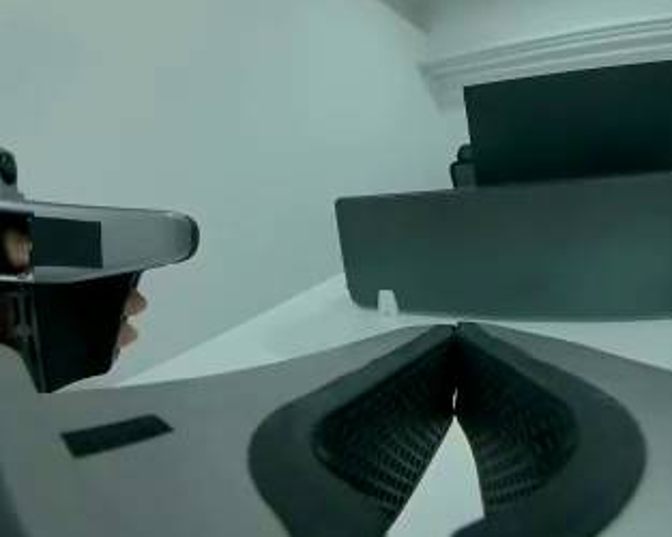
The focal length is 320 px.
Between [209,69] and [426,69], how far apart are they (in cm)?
244.6

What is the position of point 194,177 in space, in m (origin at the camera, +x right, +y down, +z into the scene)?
(-0.604, -0.344, 1.373)

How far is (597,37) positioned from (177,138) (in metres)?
3.22

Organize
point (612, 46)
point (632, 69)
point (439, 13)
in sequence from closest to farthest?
point (632, 69) < point (612, 46) < point (439, 13)

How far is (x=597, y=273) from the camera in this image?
414 mm

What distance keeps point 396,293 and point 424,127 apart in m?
2.68

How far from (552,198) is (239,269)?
4.563 feet

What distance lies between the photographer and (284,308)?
0.87 m

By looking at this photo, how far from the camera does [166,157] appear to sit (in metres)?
1.27

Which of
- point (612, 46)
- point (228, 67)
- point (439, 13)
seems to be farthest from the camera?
point (439, 13)

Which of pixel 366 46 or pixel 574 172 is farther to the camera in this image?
pixel 366 46

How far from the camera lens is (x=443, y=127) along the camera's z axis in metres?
3.21

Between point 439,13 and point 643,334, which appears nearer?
point 643,334

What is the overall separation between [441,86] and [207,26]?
8.812ft

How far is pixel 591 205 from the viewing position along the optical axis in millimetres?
381

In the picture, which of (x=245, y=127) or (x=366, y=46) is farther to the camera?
(x=366, y=46)

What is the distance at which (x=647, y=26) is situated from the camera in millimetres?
1312

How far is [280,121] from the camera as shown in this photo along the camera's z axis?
166.5 cm

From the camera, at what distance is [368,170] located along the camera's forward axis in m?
2.24

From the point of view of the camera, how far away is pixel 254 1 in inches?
55.48

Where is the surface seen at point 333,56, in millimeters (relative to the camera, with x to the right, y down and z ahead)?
(-99, -1363, 1903)

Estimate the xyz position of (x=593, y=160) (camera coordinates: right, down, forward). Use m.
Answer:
(0.487, -0.186, 0.465)

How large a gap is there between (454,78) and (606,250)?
10.844 ft
